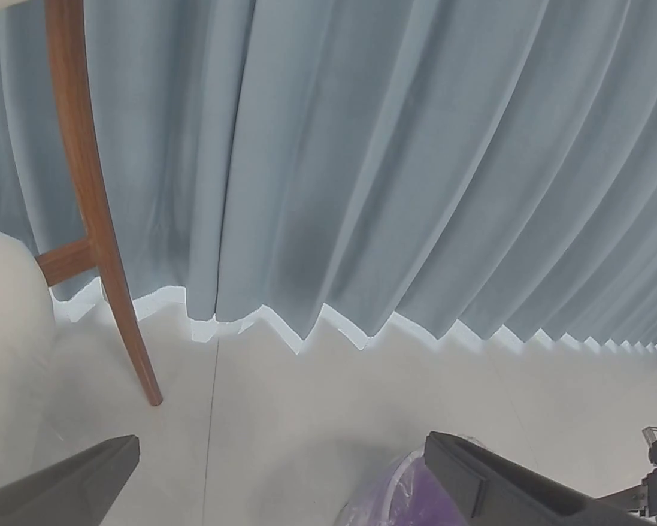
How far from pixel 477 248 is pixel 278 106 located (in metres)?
0.516

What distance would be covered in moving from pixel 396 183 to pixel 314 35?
0.975 ft

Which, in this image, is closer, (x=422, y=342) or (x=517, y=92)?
(x=517, y=92)

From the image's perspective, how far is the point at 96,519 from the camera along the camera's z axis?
0.171 ft

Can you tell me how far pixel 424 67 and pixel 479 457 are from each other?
1.866 feet

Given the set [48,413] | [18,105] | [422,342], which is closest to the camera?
[18,105]

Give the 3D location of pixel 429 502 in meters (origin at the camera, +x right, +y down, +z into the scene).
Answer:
(0.173, 0.368, 0.402)

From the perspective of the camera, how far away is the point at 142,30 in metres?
0.321

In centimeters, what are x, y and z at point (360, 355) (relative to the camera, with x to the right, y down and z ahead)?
(8.2, 22.7, 75.3)

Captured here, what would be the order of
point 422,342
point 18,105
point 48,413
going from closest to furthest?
1. point 18,105
2. point 48,413
3. point 422,342

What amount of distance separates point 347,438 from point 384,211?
0.462 m

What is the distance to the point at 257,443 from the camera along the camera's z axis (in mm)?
508

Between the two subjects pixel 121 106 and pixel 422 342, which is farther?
pixel 422 342

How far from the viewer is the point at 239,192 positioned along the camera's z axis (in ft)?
1.553

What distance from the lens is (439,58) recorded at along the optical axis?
0.457 m

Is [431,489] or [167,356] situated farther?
[167,356]

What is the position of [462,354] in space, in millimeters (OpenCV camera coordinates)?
(395, 257, 860)

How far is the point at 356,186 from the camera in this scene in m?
0.479

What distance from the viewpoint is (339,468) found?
1.704 ft

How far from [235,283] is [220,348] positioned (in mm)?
163

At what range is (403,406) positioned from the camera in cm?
67.2

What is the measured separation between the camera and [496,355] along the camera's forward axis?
0.895 m

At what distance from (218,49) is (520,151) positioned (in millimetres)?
554
